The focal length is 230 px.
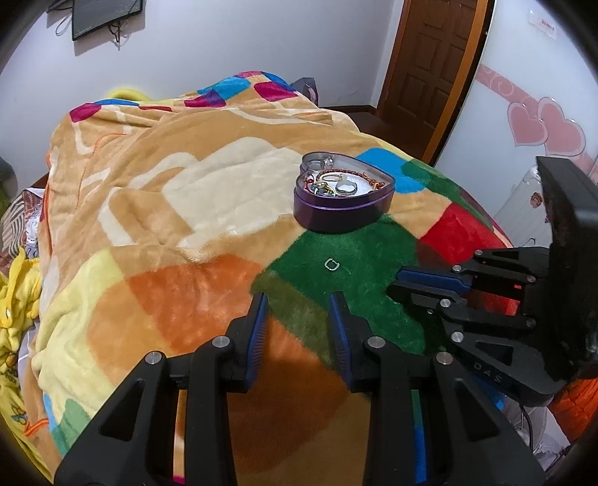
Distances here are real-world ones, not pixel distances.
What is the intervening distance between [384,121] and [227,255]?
2.206m

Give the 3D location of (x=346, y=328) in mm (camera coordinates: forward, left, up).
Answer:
(87, -19, -35)

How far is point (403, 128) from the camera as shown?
1.717 metres

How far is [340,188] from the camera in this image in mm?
215

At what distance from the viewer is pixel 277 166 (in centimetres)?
26.4

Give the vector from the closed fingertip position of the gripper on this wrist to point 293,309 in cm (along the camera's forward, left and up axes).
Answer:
(1.6, 0.4, -1.0)

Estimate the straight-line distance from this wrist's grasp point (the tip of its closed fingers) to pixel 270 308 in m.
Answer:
0.022

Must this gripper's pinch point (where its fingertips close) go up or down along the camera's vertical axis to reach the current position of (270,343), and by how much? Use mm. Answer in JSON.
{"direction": "down", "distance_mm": 21}

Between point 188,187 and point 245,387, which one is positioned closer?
point 245,387

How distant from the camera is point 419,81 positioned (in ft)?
4.384

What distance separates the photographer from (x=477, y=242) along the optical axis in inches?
7.99

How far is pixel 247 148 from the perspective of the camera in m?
0.276

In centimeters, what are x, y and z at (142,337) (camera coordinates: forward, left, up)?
(9.3, 8.3, -5.2)

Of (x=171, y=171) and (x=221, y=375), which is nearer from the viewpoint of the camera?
(x=221, y=375)

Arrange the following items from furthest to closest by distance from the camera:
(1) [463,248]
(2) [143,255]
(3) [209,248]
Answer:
(1) [463,248] → (3) [209,248] → (2) [143,255]

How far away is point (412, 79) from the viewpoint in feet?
4.549

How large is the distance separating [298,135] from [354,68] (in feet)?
5.834

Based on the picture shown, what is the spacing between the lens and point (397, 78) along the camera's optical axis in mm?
1489

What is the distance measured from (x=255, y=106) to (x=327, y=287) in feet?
1.924

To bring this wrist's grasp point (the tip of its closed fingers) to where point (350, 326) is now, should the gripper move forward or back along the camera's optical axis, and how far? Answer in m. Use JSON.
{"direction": "back", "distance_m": 0.043}

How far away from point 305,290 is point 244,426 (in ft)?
0.331

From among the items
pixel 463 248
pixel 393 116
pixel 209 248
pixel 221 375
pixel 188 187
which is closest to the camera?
pixel 221 375

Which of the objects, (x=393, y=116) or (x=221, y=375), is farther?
(x=393, y=116)

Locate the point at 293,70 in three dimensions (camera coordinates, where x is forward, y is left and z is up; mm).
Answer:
(1271, 41, 1172)

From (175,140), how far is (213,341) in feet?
0.915

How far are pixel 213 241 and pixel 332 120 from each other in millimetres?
458

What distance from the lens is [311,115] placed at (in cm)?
46.8
